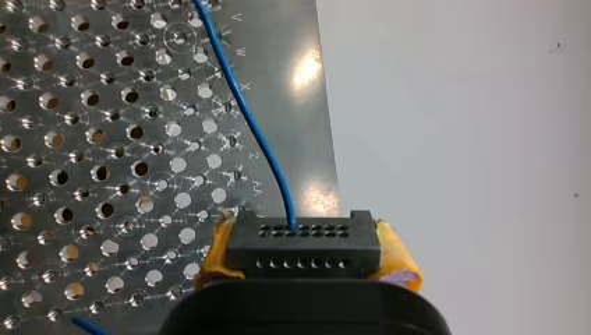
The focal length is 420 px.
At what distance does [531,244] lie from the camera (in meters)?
0.306

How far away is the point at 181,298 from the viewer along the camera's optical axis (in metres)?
0.233

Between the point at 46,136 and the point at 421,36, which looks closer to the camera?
the point at 46,136

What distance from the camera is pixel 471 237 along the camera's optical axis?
0.292 metres

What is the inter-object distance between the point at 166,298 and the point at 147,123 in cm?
9.6

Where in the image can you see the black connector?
[303, 240]

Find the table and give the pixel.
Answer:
(105, 175)

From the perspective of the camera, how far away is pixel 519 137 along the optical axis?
302 mm

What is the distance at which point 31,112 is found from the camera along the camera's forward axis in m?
0.217

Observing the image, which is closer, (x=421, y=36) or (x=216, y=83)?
(x=216, y=83)

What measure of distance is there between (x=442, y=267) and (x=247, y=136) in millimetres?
159

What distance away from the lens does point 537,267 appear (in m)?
0.307

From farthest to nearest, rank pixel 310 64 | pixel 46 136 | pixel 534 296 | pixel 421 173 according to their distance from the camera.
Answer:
pixel 534 296, pixel 421 173, pixel 310 64, pixel 46 136

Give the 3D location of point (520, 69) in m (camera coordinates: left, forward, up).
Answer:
(-0.160, 0.303, 0.079)

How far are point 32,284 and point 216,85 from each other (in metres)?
0.141

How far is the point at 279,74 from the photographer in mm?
249

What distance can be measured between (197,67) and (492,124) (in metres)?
0.204

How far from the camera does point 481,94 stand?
0.294 metres

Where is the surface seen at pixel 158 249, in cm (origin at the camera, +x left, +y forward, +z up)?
(7.6, 23.0, -3.8)
